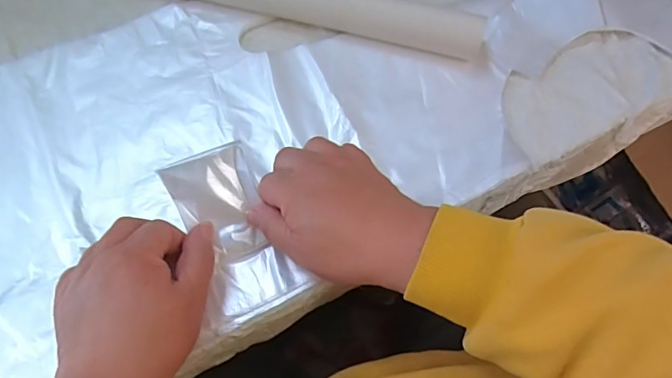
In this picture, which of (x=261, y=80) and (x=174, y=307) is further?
(x=261, y=80)

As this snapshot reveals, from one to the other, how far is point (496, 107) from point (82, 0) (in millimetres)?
409

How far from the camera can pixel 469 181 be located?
1.215ft

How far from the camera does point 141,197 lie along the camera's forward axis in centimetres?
37.7

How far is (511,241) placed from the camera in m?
0.264

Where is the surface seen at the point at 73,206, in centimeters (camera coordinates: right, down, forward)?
(-20.7, 1.4, 36.9)

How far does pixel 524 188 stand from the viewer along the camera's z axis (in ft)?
1.385

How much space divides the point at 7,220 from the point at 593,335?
0.410 m

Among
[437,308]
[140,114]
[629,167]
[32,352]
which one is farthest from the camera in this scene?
[629,167]

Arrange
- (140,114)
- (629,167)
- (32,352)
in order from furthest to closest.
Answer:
(629,167) → (140,114) → (32,352)

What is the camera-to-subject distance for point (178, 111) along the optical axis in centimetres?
40.4

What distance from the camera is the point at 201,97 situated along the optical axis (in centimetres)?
40.8

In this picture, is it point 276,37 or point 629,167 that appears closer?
point 276,37

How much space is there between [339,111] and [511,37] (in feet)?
0.584

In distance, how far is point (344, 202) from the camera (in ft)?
0.974

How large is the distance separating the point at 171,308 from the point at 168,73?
0.747 feet

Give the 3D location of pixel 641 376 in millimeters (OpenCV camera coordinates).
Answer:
(150, 92, 227)

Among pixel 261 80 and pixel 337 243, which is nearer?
pixel 337 243

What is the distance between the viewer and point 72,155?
38.2 centimetres

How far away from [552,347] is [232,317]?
0.701 feet

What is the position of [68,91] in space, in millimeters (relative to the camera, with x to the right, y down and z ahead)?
(-233, -85, 406)

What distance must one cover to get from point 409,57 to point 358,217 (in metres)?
0.198

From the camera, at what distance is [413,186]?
1.233ft
